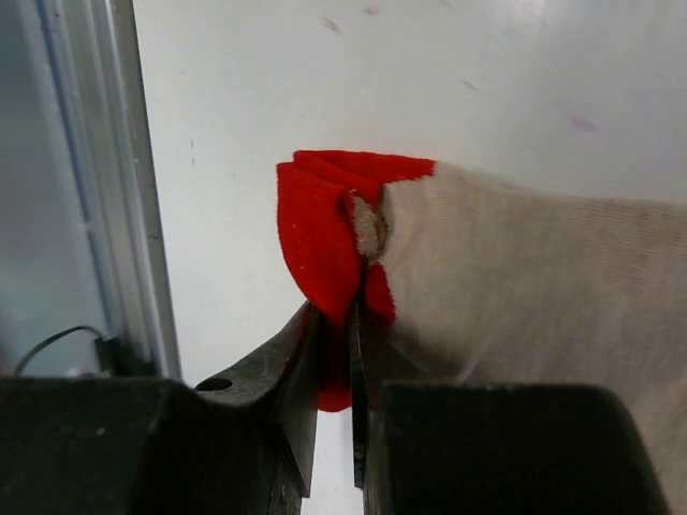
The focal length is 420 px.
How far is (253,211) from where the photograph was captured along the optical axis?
17.4 centimetres

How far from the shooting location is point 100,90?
212 millimetres

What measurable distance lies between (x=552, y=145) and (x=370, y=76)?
55 mm

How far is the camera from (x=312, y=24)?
0.427 ft

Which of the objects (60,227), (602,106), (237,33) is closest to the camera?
(602,106)

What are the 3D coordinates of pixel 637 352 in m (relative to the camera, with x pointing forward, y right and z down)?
(0.099, 0.067, 0.023)

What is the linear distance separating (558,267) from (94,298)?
0.31 m

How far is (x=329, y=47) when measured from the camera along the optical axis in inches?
5.09

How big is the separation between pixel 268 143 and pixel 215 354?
12.8 centimetres

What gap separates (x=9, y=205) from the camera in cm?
36.0

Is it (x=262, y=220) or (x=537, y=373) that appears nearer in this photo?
(x=537, y=373)

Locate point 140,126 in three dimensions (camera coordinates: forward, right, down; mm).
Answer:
(205, -104, -63)

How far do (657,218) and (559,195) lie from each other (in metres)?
0.02

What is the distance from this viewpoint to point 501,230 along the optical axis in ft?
0.36

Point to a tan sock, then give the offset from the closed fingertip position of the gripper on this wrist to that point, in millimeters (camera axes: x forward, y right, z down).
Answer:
[537, 280], offset (-42, 52, -12)

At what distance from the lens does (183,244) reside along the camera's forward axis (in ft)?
0.70

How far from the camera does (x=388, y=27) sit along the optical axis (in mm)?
116

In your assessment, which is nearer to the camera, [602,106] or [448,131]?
[602,106]
